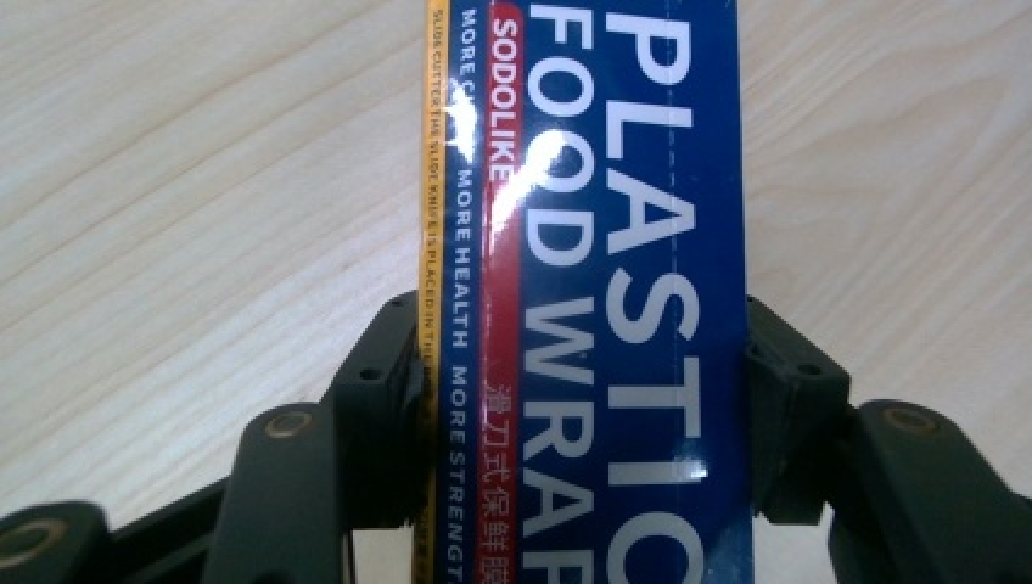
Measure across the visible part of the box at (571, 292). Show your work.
Physical size: about 5.1 cm
Edges: (422, 292), (743, 292)
Size in pixels = 743 - 422 = 321 px
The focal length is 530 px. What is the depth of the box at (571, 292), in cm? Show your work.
Depth = focal length * physical size / size in pixels = 530 * 5.1 / 321 = 8.4 cm
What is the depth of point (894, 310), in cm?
15.3
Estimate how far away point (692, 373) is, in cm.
8.1
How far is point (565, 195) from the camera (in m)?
0.083
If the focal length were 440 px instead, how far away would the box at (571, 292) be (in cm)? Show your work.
Depth = focal length * physical size / size in pixels = 440 * 5.1 / 321 = 7.0 cm
